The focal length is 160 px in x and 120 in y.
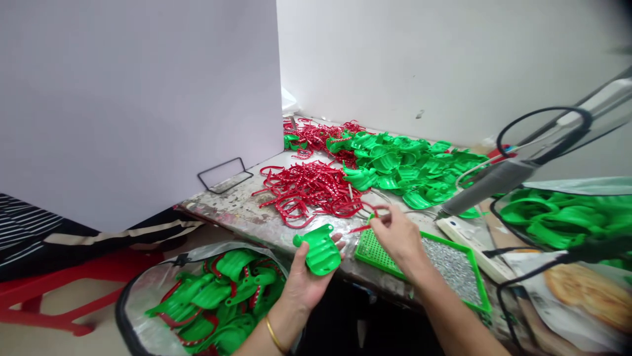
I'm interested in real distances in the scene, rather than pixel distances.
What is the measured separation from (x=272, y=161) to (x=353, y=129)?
2.388 feet

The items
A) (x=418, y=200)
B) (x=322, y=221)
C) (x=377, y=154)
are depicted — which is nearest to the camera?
(x=322, y=221)

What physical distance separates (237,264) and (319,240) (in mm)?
294

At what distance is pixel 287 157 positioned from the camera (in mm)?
711

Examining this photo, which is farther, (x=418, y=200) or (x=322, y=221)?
(x=418, y=200)

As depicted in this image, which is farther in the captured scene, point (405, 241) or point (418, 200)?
point (418, 200)

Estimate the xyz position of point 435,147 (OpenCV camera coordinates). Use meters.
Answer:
(0.618, -0.209, 0.830)

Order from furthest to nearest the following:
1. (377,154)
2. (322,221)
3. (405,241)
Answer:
(377,154), (322,221), (405,241)

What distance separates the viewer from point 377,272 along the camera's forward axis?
0.337 metres

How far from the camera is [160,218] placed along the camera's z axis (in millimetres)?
551

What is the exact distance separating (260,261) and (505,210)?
847mm

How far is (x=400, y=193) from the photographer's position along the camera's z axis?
0.556 m

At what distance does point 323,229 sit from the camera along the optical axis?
0.348m

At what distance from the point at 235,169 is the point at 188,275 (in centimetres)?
43.5

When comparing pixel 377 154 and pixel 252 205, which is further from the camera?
pixel 377 154

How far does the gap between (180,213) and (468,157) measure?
1.366m

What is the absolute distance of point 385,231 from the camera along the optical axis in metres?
0.258

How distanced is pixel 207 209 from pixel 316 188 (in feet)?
1.051

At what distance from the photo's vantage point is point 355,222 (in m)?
0.443

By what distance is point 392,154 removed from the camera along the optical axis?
626 mm

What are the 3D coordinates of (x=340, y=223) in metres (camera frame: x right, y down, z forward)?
(0.058, 0.175, 0.436)

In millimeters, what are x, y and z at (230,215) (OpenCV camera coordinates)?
(-240, 140, 420)

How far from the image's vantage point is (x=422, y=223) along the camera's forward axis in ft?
1.547
